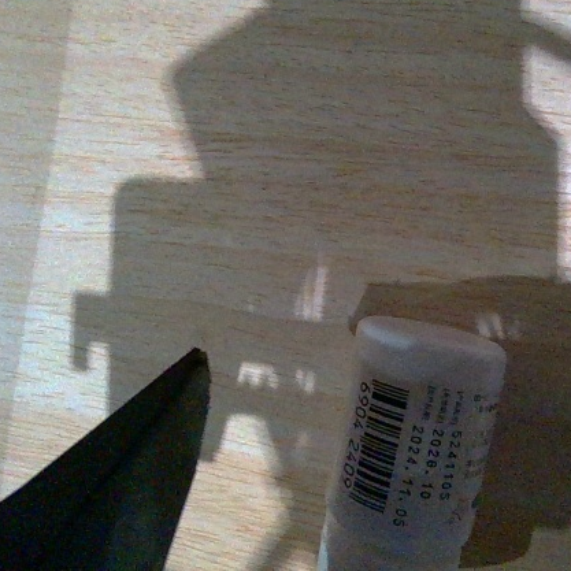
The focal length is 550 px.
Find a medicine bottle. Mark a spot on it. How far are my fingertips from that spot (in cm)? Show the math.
Where the fingertips would meet: pixel (410, 371), depth ≈ 10.0 cm
Medicine bottle: pixel (415, 449), depth ≈ 9.2 cm
Ahead = object depth - fingertip depth = 9.2 - 10.0 = -0.8 cm
Right of the fingertips ≈ 0.0 cm
Down from the fingertips ≈ 1.1 cm
Total distance = √(ahead² + right² + down²) = √((-0.8)² + 0.0² + 1.1²) = 1.4 cm
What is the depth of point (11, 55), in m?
0.144
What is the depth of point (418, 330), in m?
0.103
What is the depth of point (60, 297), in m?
0.139
